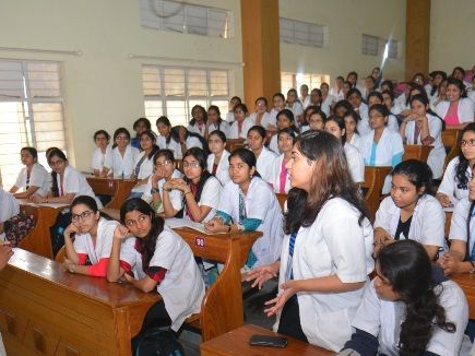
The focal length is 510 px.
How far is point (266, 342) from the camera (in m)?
1.848
